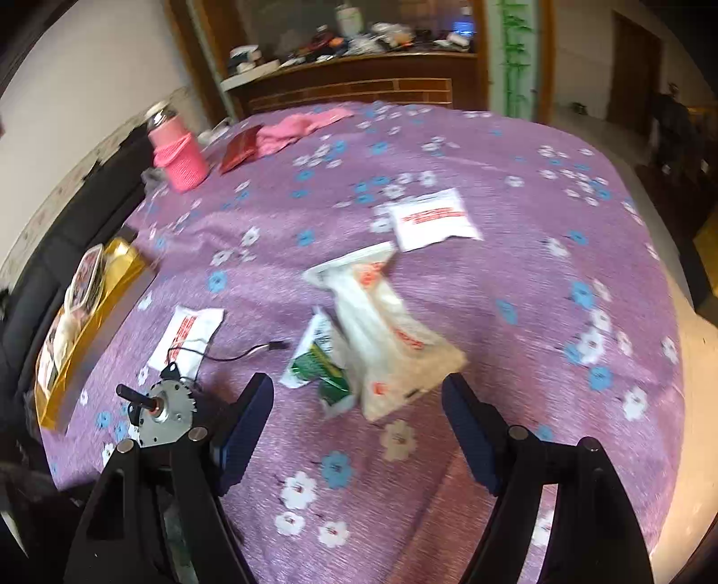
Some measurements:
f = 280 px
Say whether pixel x=327, y=75 sits closer to the lens than the green pouch located at x=317, y=360 does.

Nope.

Tell me how far into the scene pixel x=478, y=227 sits, measured from the camera. Reply in plain English.

By my estimate, pixel x=478, y=227 is 233mm from the camera.

distance pixel x=224, y=233 and the green pouch located at x=317, y=360
Reply in plain English.

The estimated distance from the green pouch located at x=317, y=360 to pixel x=224, y=233 is 218mm.

Pixel x=488, y=211 — depth? Reply in plain English.

In camera coordinates, pixel x=488, y=211 has a depth of 243mm.

Can you tell me whether pixel x=427, y=477 or pixel x=224, y=233 is closer to the camera? Reply in plain English.

Comparing pixel x=427, y=477 and pixel x=224, y=233, the smaller distance from the camera belongs to pixel x=427, y=477.

